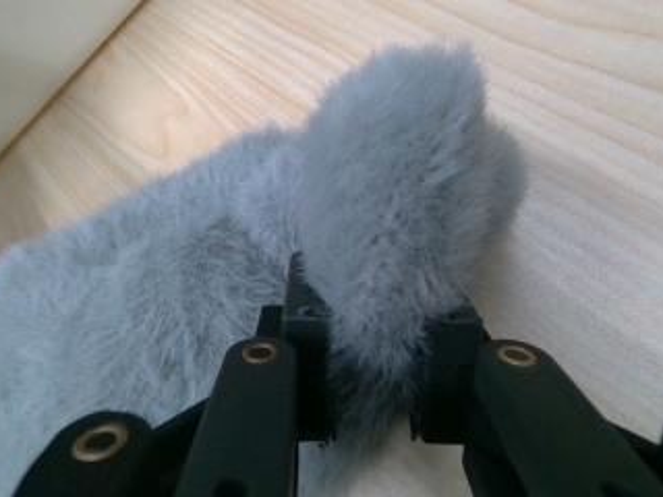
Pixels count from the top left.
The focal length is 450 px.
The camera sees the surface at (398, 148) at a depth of 8 cm.
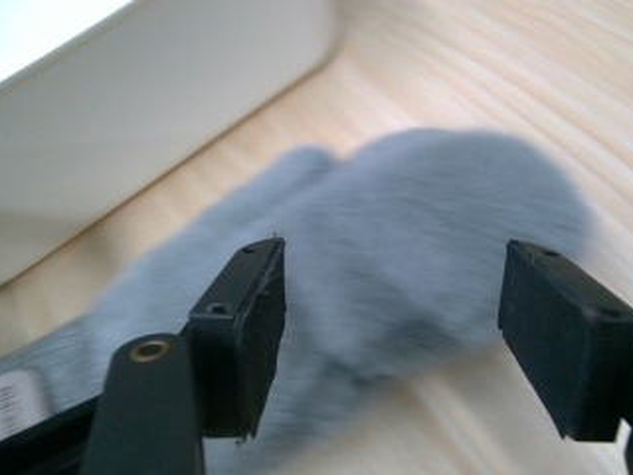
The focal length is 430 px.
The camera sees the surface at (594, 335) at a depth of 7 cm.
